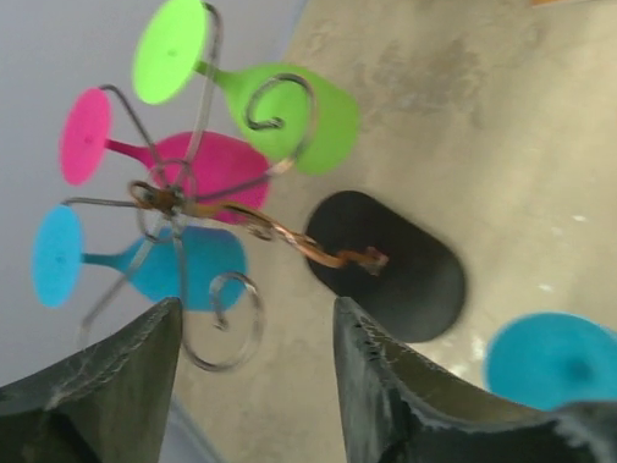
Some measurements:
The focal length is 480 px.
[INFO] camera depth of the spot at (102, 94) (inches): 13.4
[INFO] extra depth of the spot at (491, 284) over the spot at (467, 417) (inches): 16.8
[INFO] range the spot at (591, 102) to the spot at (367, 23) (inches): 11.9
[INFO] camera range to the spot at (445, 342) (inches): 19.9
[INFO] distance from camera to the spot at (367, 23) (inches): 25.2
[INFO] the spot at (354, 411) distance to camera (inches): 4.5
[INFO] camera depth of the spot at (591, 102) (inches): 18.3
